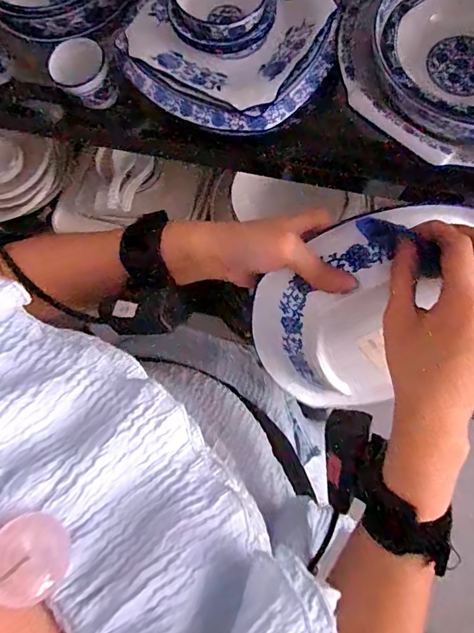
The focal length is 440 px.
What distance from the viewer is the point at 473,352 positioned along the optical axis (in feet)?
0.82

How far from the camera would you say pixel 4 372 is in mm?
238

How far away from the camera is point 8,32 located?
1.704 ft

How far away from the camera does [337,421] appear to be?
1.144ft

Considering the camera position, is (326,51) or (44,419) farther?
(326,51)

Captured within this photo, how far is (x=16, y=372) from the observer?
24.2cm

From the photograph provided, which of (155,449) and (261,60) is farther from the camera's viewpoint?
(261,60)

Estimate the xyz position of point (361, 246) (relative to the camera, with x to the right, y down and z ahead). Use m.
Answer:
(0.088, -0.051, 0.299)

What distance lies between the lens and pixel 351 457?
1.105ft

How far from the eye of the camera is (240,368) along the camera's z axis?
1.541 ft

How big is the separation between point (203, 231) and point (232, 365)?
0.19 m

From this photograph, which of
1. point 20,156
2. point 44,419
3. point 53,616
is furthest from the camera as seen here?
point 20,156

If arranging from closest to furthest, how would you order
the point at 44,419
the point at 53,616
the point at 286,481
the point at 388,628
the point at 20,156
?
the point at 53,616, the point at 44,419, the point at 388,628, the point at 286,481, the point at 20,156

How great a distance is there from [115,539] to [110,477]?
0.98 inches

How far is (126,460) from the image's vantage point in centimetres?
23.6

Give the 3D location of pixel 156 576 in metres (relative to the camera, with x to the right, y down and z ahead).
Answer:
(-0.031, 0.101, 0.203)

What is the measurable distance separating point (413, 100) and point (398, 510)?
38.2cm

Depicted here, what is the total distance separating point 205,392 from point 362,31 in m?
0.43

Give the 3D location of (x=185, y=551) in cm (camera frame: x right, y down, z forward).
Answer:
(-2.0, 9.8, 21.5)

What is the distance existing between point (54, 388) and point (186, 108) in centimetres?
35.2

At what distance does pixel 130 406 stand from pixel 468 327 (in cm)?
19.2

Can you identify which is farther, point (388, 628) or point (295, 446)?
point (295, 446)

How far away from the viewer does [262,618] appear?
0.19m
